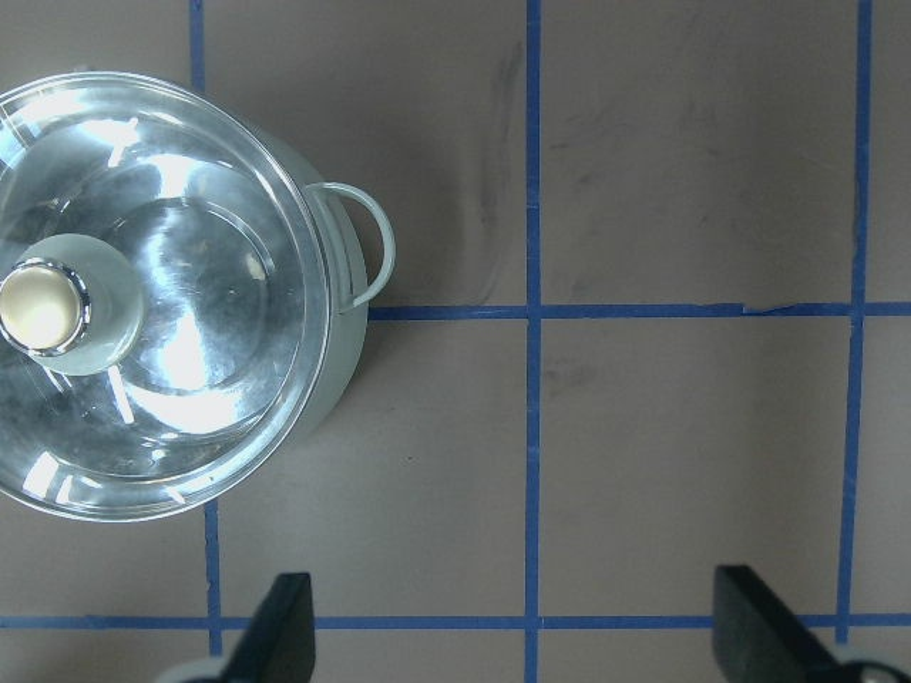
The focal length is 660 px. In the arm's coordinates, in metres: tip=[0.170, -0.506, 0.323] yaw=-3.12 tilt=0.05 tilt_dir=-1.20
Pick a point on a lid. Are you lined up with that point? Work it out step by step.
Lid: at (124, 160)
Where the gripper would land: (485, 401)
Gap right in the image ≈ -0.221 m
Gap up in the image ≈ 0.165 m
Image right, in the arm's axes = (cos(yaw), sin(yaw)) = (cos(-3.12), sin(-3.12)) = (-1.000, -0.022)
Image up, in the arm's axes = (-sin(yaw), cos(yaw)) = (0.022, -1.000)
Move = gap right × image right + gap up × image up = -0.221 × (-1.000, -0.022) + 0.165 × (0.022, -1.000) = (0.225, -0.160) m
Target = tip + move = (0.170, -0.506) + (0.225, -0.160) = (0.395, -0.666) m
Length of the move = √(0.225² + (-0.160)²) = 0.276 m
Lined up (within 0.02 m)? 0.276 ≥ 0.02, so no
